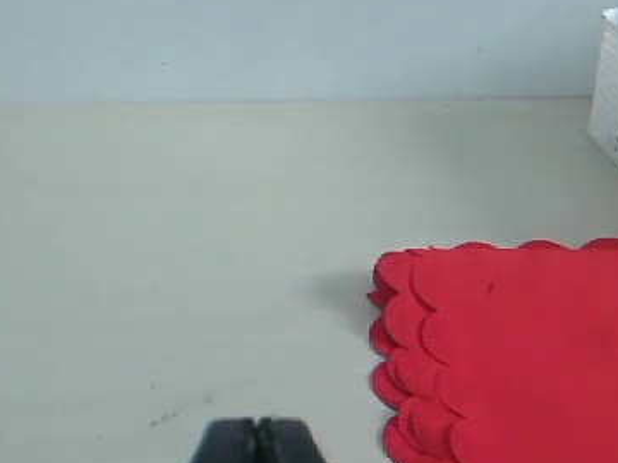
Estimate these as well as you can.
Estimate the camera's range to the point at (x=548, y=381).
About 40.8 centimeters.
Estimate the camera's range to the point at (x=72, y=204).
About 54.2 centimeters.
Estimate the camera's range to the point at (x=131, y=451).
About 37.0 centimeters.
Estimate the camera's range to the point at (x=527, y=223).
About 54.9 centimeters.
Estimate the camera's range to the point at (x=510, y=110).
About 69.4 centimeters.
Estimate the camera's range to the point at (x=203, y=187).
About 56.8 centimeters.
